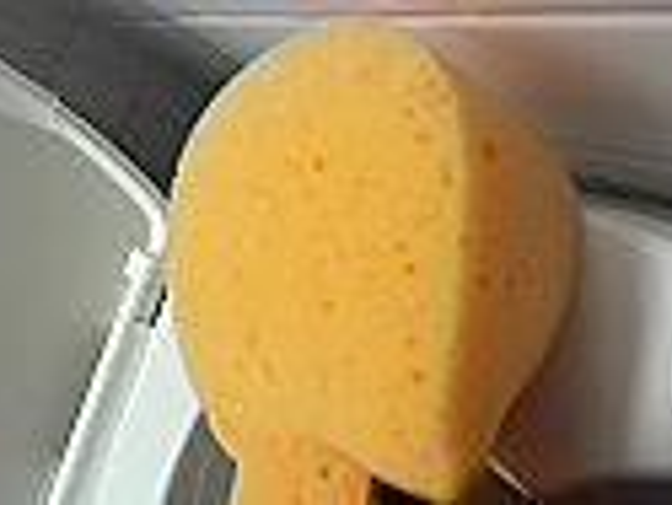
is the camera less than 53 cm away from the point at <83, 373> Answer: yes
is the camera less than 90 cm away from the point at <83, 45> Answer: yes
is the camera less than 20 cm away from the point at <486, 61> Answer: yes
